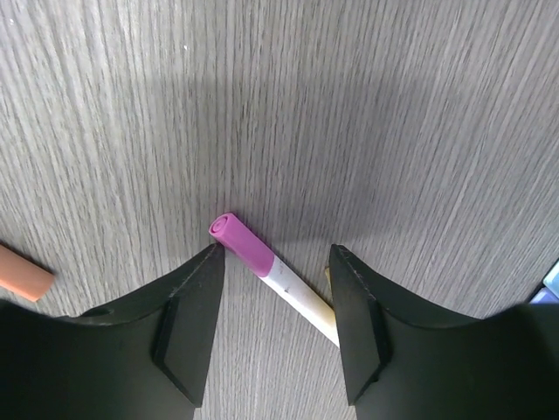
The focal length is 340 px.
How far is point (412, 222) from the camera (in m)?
0.158
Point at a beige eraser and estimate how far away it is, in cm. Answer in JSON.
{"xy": [22, 277], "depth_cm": 13.5}
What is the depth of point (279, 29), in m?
0.106
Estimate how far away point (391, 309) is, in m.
0.076
